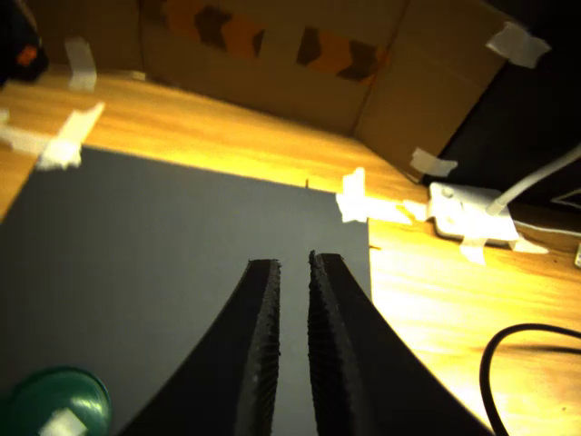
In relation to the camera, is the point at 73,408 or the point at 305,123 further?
the point at 305,123

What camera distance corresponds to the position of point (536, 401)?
1.593 ft

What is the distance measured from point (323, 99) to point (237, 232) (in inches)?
6.76

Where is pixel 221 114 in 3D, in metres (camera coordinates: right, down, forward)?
(-0.069, -0.105, 0.560)

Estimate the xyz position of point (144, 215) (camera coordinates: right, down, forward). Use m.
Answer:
(-0.123, -0.002, 0.469)

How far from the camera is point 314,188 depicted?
1.769ft

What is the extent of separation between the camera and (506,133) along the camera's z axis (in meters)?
0.50

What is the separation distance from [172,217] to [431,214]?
258 millimetres

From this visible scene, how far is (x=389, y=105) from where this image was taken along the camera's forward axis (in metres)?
0.54

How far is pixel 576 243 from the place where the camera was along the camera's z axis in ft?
1.98

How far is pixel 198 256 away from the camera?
0.46 meters

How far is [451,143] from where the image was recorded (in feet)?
1.70

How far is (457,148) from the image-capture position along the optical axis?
52.5cm

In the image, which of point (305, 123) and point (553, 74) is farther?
point (305, 123)

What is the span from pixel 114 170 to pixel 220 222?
102 millimetres

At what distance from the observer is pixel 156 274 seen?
445mm

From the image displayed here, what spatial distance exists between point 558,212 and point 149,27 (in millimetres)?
475

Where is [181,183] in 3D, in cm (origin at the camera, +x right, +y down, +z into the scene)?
(-9.8, -3.1, 49.5)

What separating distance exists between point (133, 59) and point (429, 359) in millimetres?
392

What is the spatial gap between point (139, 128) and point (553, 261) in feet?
1.45
